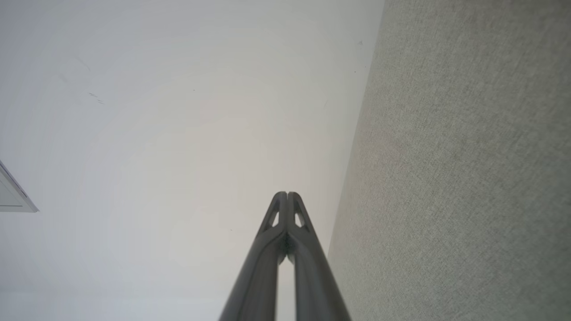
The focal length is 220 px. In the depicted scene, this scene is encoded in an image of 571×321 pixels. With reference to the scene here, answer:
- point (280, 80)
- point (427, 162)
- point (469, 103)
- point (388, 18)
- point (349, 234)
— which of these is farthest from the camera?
point (280, 80)

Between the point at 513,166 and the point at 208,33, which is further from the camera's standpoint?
the point at 208,33

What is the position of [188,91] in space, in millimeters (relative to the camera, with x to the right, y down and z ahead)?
(-216, -150, 486)

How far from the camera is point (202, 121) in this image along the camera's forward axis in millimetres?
515

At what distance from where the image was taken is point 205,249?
0.664 m

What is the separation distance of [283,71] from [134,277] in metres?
0.761

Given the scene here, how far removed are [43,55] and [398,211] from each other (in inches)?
27.80

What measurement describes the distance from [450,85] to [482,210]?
90 millimetres

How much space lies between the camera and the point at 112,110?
483 mm

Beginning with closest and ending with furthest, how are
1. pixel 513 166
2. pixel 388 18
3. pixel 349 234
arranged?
pixel 513 166
pixel 388 18
pixel 349 234

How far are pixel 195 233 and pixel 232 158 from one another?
266 millimetres

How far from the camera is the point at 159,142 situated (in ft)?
1.715

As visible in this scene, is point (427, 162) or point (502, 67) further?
point (427, 162)

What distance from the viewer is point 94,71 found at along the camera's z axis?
449mm

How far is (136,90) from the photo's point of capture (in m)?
0.473

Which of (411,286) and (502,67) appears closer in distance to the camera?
(502,67)

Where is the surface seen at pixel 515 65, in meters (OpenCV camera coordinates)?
(0.123, -0.050, 0.112)

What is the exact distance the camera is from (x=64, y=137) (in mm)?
494

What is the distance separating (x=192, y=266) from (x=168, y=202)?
0.799ft

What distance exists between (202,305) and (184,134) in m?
0.618

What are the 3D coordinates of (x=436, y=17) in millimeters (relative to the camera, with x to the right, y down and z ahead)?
(122, -115, 172)

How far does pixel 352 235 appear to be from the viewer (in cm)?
36.5

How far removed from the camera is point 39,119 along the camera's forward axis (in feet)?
1.549
